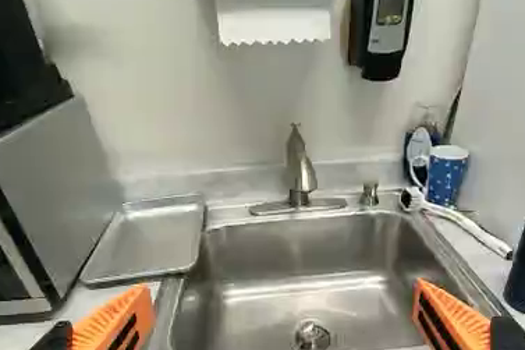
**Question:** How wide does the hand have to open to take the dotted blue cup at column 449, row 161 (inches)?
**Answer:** 3

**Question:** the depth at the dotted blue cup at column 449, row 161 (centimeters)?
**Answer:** 76

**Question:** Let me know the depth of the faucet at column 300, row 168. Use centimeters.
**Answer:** 79

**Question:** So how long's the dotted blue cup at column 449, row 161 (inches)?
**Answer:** 6

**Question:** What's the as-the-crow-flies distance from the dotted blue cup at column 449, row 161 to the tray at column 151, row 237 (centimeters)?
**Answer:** 73

